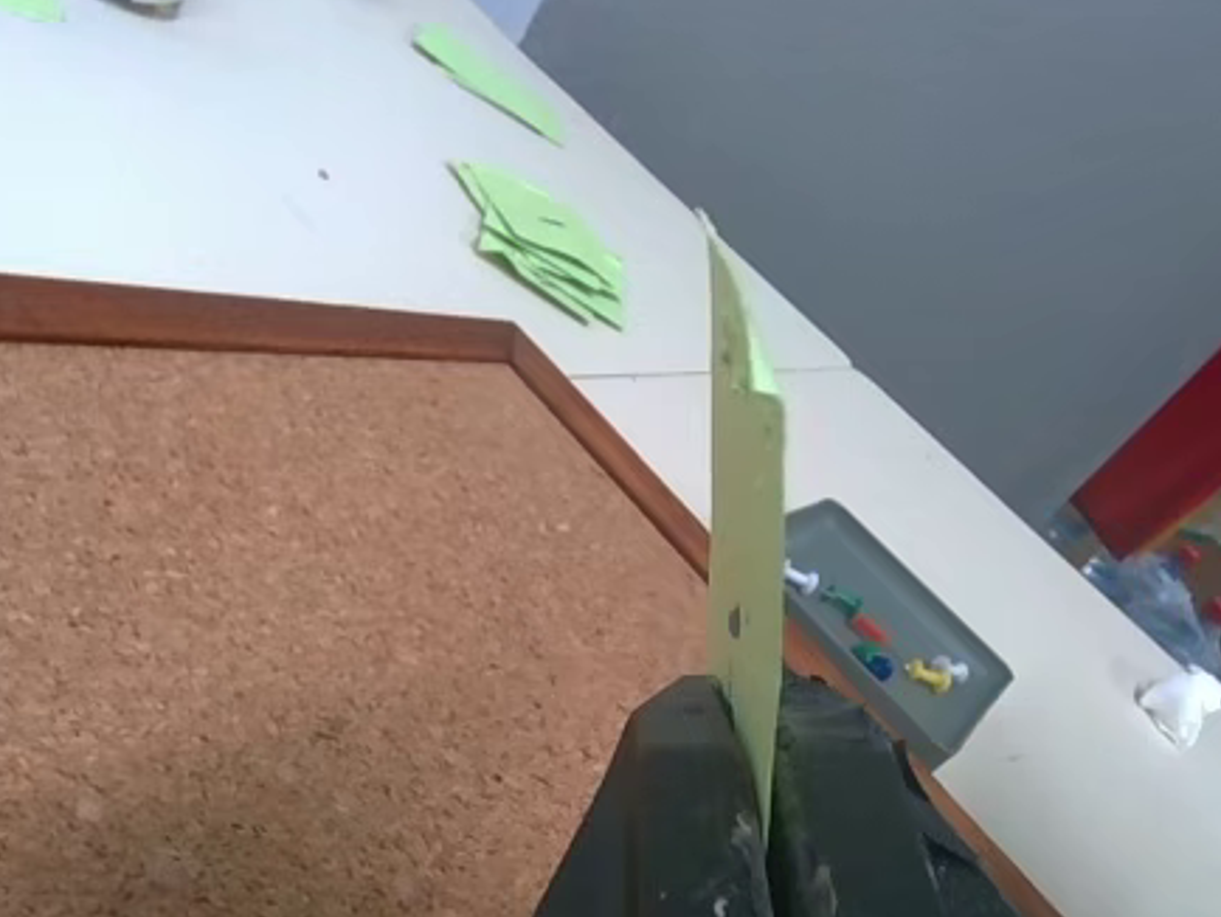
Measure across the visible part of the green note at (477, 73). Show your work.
True size ≈ 9.0 cm
Endpoints: (419, 31), (562, 135)
Size in pixels = √((562 − 419)² + (135 − 31)²) = 177 px
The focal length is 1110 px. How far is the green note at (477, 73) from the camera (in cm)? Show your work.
Distance from the camera = focal length × true size / size in pixels = 1110 × 9.0 / 177 = 56.4 cm
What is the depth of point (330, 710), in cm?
18.4
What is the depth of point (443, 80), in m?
0.553
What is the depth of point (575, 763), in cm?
21.0
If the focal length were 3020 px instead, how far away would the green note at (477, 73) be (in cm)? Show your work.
Distance from the camera = focal length × true size / size in pixels = 3020 × 9.0 / 177 = 153.6 cm
